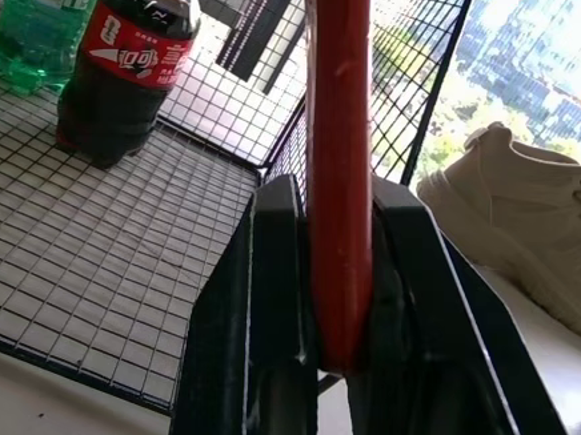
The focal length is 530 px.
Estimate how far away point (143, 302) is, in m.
0.247
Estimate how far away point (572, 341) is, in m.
0.462
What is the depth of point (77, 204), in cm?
28.7
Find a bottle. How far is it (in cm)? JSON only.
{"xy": [141, 32], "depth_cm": 28.8}
